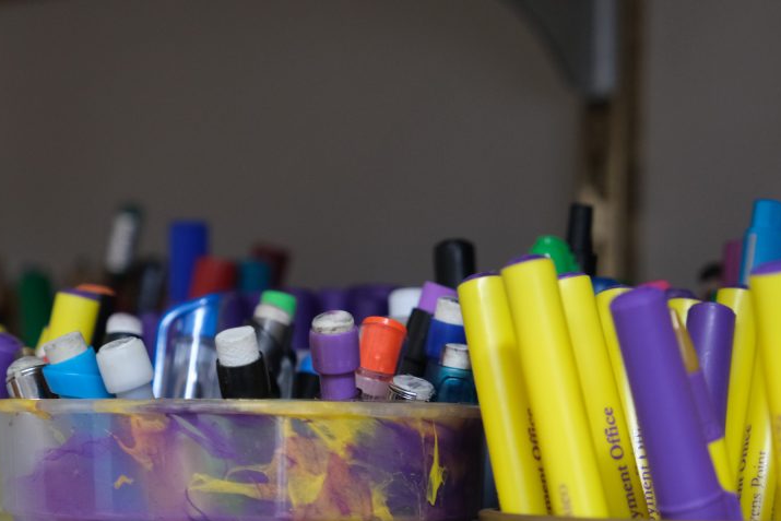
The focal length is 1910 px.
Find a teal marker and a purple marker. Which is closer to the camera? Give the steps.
Teal marker: pixel (765, 236), depth: about 48.2 cm
Purple marker: pixel (669, 411), depth: about 38.2 cm
Depths: 38.2 < 48.2
Answer: purple marker
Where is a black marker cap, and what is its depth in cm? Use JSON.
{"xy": [581, 237], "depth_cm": 52.9}
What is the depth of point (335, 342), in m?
0.446
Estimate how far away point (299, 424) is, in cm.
42.0
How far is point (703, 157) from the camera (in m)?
0.694
